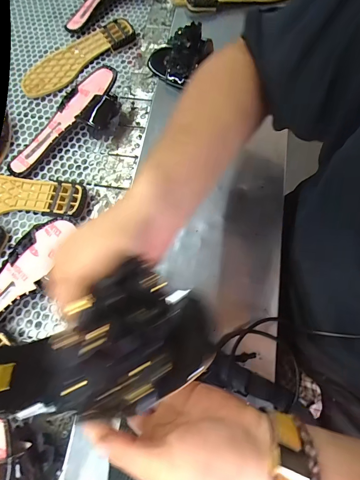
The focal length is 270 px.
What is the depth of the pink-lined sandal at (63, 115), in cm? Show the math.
Edge pixels: (9, 170), (114, 68)
Real span ≈ 27.1 cm
Apparent span = √((114 − 9)² + (170 − 68)²) = 146 px
Distance from the camera = focal length × real span / apparent span = 270 × 27.1 / 146 = 50.1 cm
